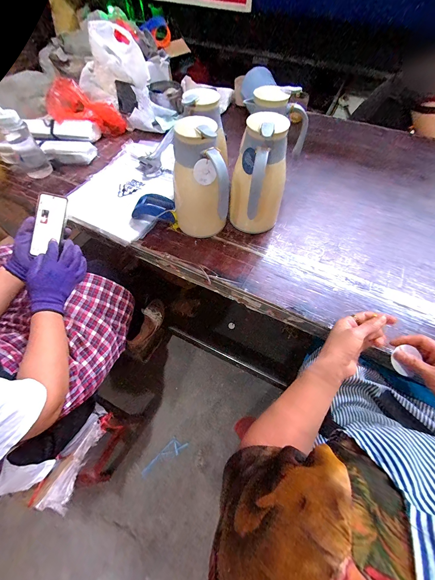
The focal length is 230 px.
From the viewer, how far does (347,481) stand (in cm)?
16.7

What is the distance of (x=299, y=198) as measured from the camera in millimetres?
730

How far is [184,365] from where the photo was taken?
1.156 meters

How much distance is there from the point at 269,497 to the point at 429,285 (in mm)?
629

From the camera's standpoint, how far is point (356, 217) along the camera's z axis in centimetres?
69.3

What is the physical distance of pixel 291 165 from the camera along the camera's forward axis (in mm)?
815

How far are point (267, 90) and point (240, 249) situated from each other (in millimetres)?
378

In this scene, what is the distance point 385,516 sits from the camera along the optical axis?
0.525 feet

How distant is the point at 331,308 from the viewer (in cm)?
53.4

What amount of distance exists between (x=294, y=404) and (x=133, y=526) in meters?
0.987

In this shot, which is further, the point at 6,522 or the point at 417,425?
the point at 6,522

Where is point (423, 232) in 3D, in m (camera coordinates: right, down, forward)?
(0.578, -0.162, 0.655)

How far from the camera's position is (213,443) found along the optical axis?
0.998 metres

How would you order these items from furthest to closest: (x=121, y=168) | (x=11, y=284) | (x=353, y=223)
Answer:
(x=121, y=168)
(x=353, y=223)
(x=11, y=284)

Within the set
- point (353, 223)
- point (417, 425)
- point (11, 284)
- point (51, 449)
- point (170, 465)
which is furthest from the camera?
point (170, 465)

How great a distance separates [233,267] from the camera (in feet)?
1.951

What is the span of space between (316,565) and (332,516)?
27 millimetres

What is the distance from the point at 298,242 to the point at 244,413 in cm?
81.4

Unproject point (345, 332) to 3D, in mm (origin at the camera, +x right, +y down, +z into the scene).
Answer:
(207, 69, 379)

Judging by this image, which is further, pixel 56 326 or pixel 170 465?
pixel 170 465

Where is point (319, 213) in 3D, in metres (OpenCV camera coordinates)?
(0.306, -0.231, 0.703)

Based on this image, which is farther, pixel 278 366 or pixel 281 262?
pixel 278 366
